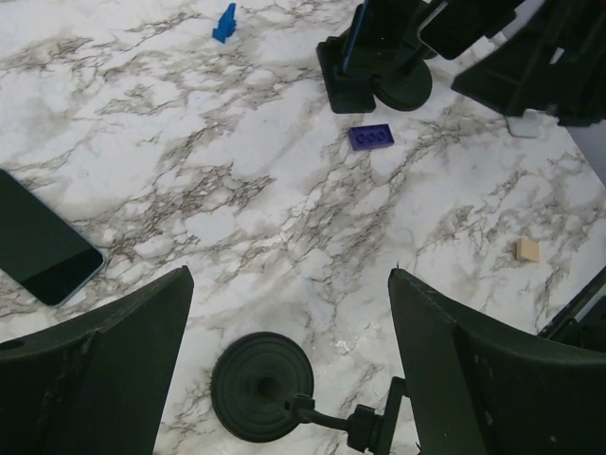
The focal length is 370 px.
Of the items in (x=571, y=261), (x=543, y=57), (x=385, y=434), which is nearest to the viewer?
(x=385, y=434)

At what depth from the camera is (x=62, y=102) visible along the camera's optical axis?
418mm

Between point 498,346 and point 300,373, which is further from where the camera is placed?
point 300,373

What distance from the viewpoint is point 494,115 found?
0.63 metres

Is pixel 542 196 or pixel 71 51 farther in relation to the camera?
pixel 542 196

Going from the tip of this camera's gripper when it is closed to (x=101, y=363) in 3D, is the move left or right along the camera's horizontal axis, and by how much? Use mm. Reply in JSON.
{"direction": "left", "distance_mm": 41}

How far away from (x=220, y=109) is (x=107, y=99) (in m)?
0.13

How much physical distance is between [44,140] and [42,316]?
0.19 metres

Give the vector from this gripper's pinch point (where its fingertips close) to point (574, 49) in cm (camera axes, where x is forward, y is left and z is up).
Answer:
(10.9, -19.5, 14.7)

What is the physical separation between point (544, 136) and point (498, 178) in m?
0.16

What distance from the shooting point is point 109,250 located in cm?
39.4

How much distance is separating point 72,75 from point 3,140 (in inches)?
4.20

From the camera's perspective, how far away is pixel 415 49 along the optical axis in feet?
1.76

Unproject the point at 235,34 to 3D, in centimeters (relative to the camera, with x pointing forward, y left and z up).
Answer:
(51.1, 9.8, 27.4)

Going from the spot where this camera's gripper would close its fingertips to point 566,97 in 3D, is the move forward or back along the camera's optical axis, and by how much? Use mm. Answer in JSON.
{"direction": "forward", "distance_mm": 121}

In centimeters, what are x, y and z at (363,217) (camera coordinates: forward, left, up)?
(50.0, -7.7, 1.9)

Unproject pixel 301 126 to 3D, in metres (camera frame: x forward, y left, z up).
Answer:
(0.506, 0.005, 0.144)

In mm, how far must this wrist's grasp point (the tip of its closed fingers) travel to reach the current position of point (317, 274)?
312

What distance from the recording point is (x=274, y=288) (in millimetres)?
438

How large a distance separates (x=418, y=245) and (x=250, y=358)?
0.894 feet

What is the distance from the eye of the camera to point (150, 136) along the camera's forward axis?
43.9 centimetres

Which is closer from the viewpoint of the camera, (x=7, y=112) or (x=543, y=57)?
(x=543, y=57)

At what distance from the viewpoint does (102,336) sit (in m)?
0.09

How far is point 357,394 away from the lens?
436 millimetres

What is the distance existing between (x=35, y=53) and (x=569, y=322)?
80.8 cm

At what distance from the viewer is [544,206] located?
24.06 inches

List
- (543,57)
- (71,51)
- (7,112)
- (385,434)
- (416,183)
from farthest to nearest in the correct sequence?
(416,183) → (71,51) → (7,112) → (543,57) → (385,434)
